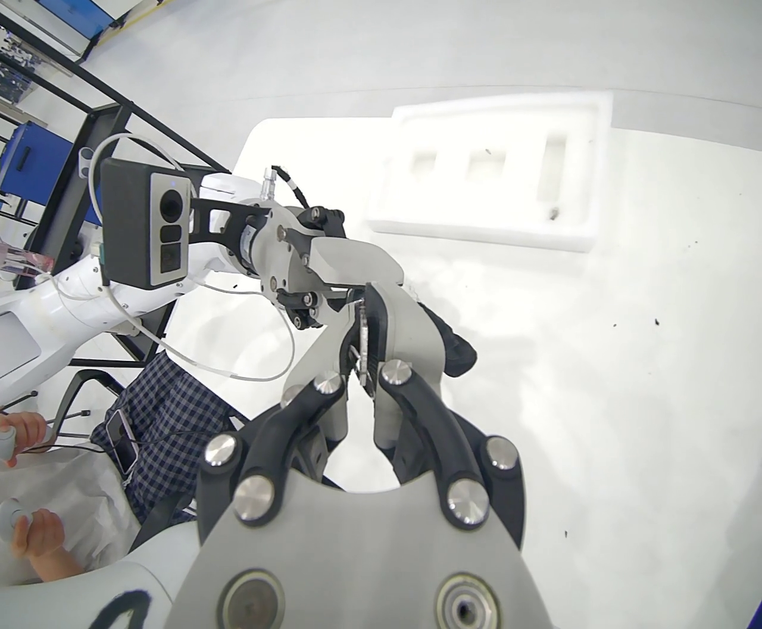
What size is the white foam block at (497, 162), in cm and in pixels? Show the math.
True span ≈ 29.8 cm
Edge pixels: (389, 151), (604, 173)
Apparent span = √((604 - 389)² + (173 - 151)²) = 216 px
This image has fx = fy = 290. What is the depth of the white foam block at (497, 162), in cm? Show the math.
Depth = focal length × true span / apparent span = 290 × 29.8 / 216 = 40.0 cm
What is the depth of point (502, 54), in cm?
111.2
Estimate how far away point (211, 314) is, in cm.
59.7
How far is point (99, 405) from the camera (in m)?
1.41
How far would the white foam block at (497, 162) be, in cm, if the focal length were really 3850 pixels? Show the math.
Depth = focal length × true span / apparent span = 3850 × 29.8 / 216 = 531.2 cm
